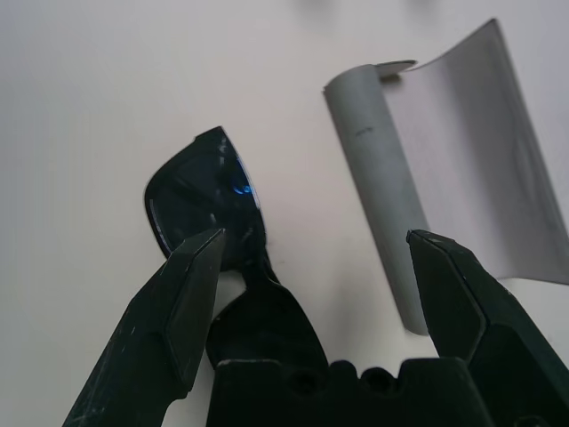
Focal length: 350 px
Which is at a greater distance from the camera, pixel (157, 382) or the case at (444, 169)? the case at (444, 169)
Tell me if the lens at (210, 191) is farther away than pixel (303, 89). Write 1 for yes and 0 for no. 0
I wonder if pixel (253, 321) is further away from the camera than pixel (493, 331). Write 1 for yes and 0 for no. 1
